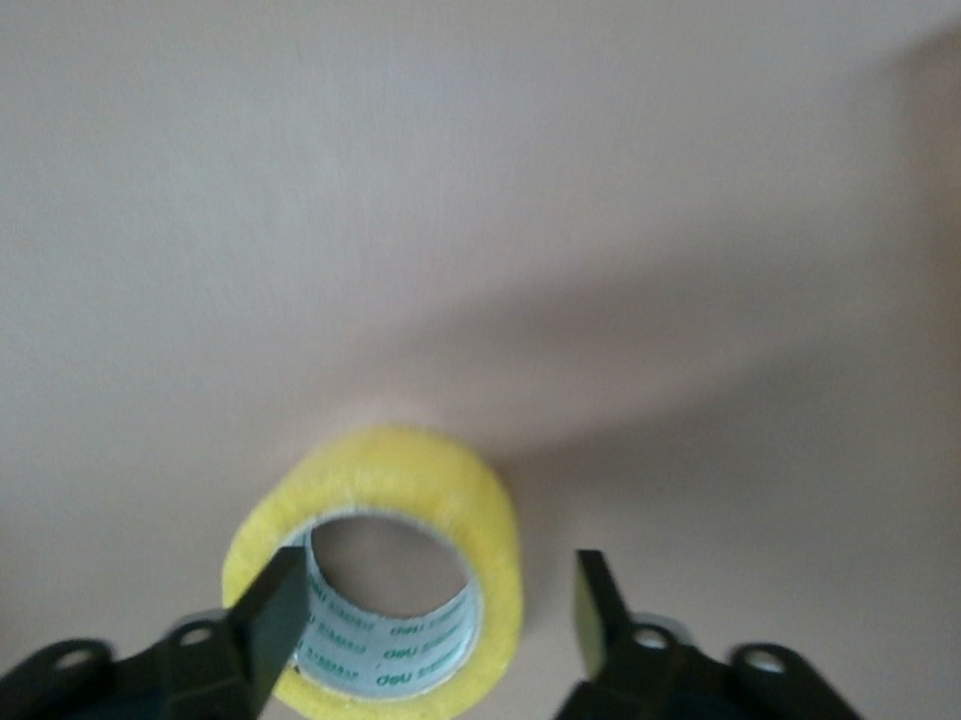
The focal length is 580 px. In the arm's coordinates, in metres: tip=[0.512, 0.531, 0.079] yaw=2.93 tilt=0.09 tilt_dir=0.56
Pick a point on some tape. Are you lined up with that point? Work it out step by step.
Tape: at (434, 480)
Spot straight below the gripper: (452, 542)
Error right in the image ≈ -0.007 m
Error up in the image ≈ 0.017 m
Image right, in the arm's axes = (cos(yaw), sin(yaw)) = (cos(2.93), sin(2.93)) = (-0.978, 0.210)
Image up, in the arm's axes = (-sin(yaw), cos(yaw)) = (-0.210, -0.978)
Move = error right × image right + error up × image up = -0.007 × (-0.978, 0.210) + 0.017 × (-0.210, -0.978) = (0.003, -0.018) m
New position = tip + move = (0.512, 0.531) + (0.003, -0.018) = (0.515, 0.513) m
Distance to move = √(0.003² + (-0.018)²) = 0.018 m
Lined up (within 0.02 m)? 0.018 < 0.02, so yes
